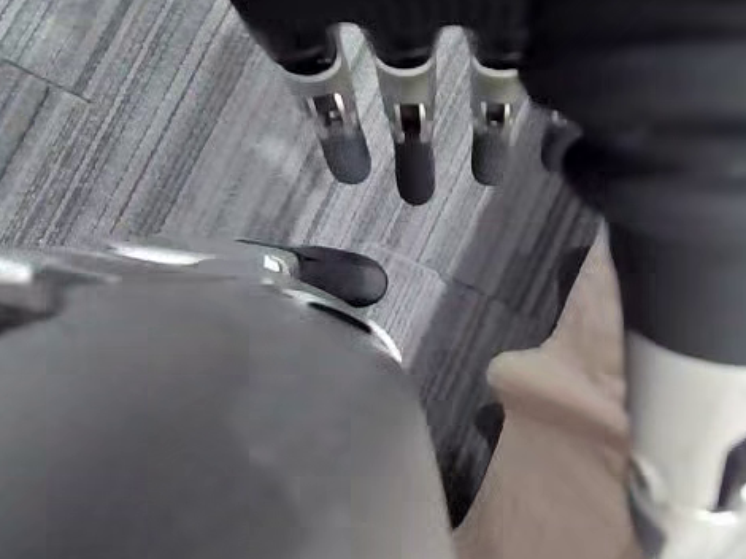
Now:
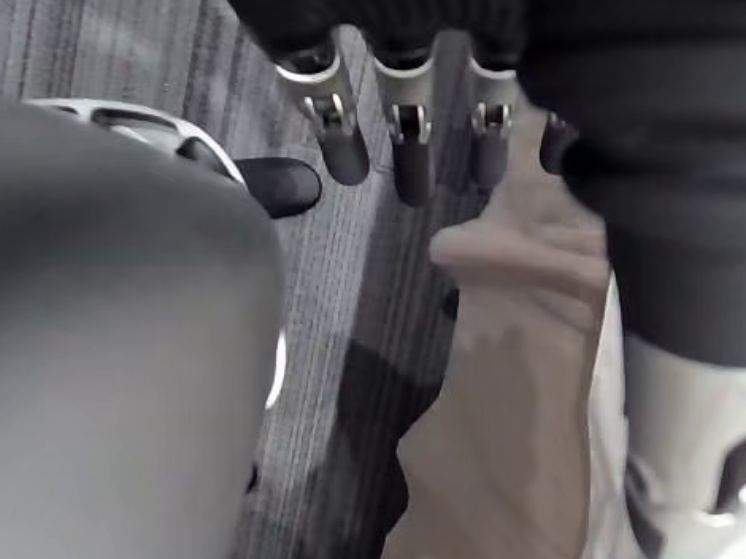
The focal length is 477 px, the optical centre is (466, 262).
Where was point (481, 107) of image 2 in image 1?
on the gripper
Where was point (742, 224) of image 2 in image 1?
on the gripper
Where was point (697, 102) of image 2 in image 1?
on the gripper
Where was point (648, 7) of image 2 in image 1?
on the gripper
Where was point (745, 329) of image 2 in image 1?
on the gripper
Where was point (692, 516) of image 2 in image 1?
on the gripper
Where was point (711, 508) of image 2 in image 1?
on the gripper
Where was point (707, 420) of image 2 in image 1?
on the gripper
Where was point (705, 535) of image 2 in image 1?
on the gripper
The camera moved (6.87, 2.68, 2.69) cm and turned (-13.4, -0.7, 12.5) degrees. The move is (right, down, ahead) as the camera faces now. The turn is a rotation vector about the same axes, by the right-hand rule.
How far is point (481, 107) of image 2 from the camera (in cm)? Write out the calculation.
Same point in image 1: it moves with the camera, so can't triangulate
Depth ≈ 14.0 cm
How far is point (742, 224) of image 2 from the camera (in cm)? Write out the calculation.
Same point in image 1: it moves with the camera, so can't triangulate
Depth ≈ 5.3 cm
